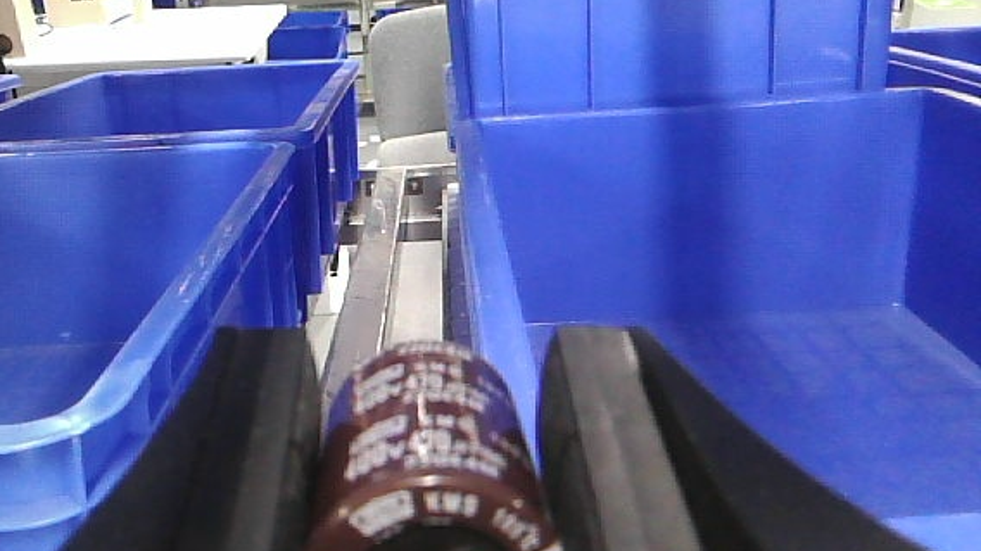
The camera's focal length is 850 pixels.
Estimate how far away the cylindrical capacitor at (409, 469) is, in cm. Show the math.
True span ≈ 2.5 cm
Endpoints: (322, 469), (534, 469)
Span in pixels = 534 − 322 = 212 px
Distance = focal length × true span / span in pixels = 850 × 2.5 / 212 = 10.0 cm
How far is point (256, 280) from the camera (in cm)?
49.5
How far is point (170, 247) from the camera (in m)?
0.64
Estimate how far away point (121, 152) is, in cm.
62.7
